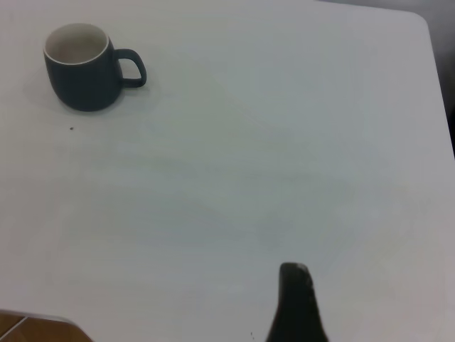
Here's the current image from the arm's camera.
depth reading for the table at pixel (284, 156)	0.579 m
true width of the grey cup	0.100 m
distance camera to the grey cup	0.542 m
